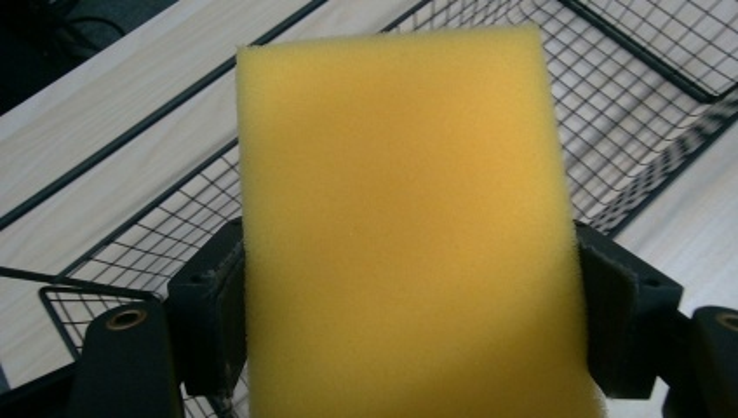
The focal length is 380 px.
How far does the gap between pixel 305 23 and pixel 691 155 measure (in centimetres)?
26.6

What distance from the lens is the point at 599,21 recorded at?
274 millimetres

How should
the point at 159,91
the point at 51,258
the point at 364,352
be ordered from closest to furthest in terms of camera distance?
the point at 364,352 < the point at 51,258 < the point at 159,91

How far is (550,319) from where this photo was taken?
71 mm

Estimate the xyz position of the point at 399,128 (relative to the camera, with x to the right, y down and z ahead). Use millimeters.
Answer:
(6, -16, 73)

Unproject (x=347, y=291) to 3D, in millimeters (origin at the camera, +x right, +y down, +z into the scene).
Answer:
(-4, 15, 70)

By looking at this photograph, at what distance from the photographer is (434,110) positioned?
0.074 meters

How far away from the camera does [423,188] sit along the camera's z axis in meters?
0.072

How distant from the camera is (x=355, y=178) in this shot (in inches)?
2.84

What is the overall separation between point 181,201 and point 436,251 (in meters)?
0.239

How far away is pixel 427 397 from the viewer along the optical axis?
68 millimetres

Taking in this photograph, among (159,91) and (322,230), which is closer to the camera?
(322,230)

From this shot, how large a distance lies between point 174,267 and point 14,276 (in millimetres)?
98

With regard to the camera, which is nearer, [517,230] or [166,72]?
[517,230]

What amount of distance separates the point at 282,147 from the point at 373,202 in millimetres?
20

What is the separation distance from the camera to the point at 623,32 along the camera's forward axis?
10.63 inches

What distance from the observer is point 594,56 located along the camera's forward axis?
268 mm

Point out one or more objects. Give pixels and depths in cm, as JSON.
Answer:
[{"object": "basket floor", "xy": [610, 96], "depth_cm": 25.7}]
